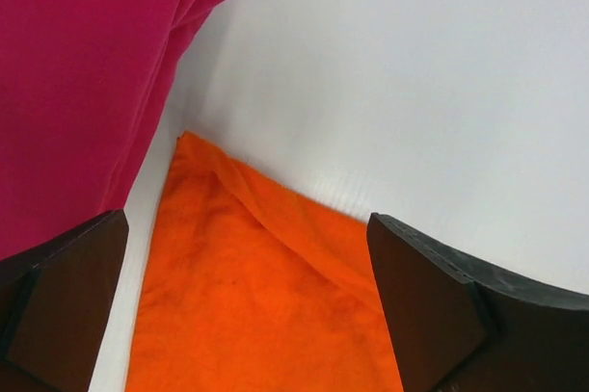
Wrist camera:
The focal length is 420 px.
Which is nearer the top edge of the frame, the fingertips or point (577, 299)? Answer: the fingertips
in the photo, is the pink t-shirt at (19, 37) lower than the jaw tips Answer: no
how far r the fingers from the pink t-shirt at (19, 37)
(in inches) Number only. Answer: 4
